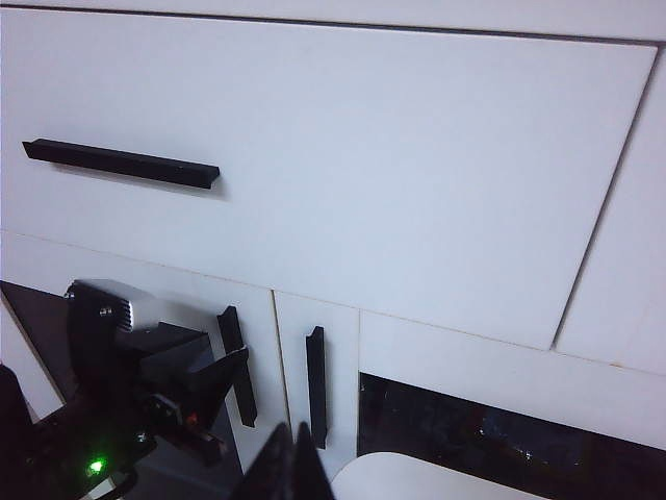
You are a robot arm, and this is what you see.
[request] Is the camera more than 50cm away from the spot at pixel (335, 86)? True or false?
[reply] false
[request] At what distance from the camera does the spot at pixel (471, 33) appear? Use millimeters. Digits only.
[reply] 215
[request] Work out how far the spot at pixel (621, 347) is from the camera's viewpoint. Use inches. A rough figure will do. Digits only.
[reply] 12
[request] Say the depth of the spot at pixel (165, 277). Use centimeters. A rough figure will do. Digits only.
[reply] 39
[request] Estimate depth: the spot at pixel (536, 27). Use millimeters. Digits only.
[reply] 205
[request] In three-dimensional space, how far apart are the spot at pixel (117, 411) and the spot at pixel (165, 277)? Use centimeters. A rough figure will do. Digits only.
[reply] 12
